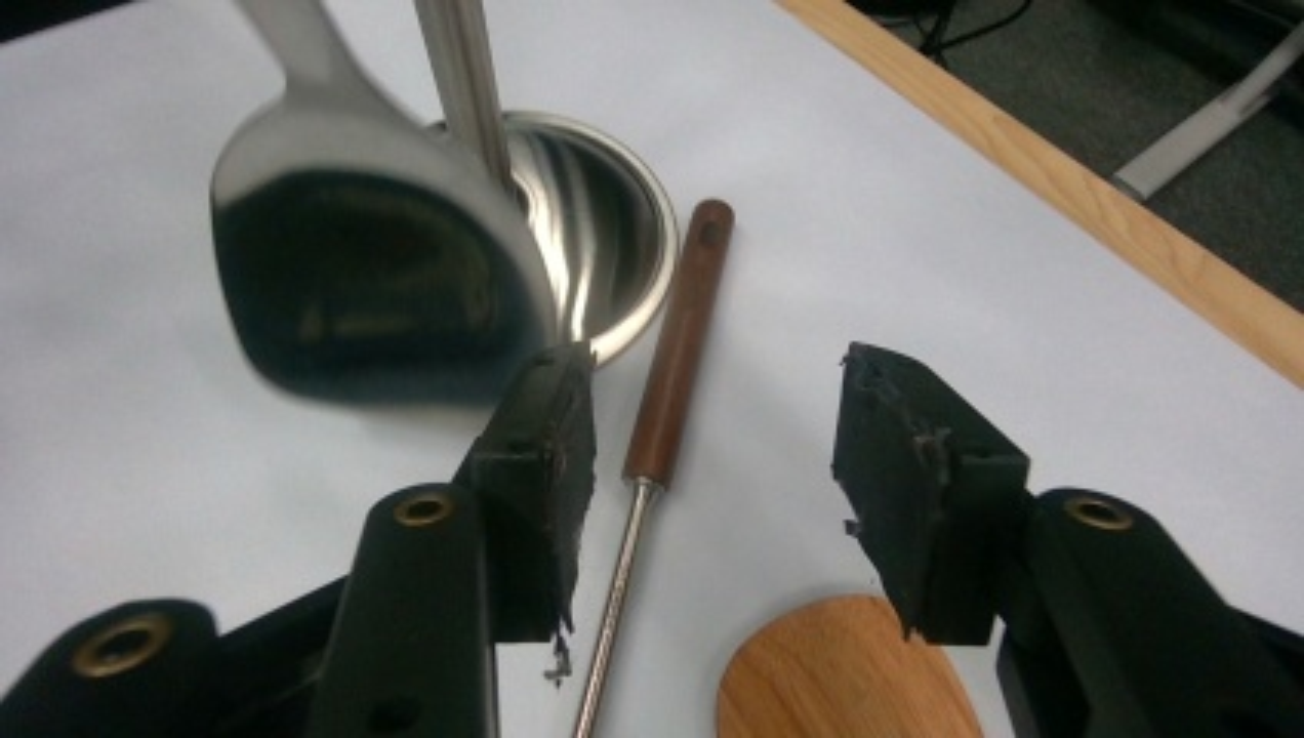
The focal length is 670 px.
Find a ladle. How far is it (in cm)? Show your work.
Location: (678, 361)
Edges: (624, 463), (672, 475)
Apparent size = sqrt((672 - 624)^2 + (475 - 463)^2) = 49 px
Real size: about 1.7 cm
Distance = focal length * real size / apparent size = 670 * 1.7 / 49 = 23.2 cm
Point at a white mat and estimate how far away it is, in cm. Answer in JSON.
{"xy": [152, 428], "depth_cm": 23.4}
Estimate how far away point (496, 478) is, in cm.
7.6
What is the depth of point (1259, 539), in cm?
23.7
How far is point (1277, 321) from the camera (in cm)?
30.8
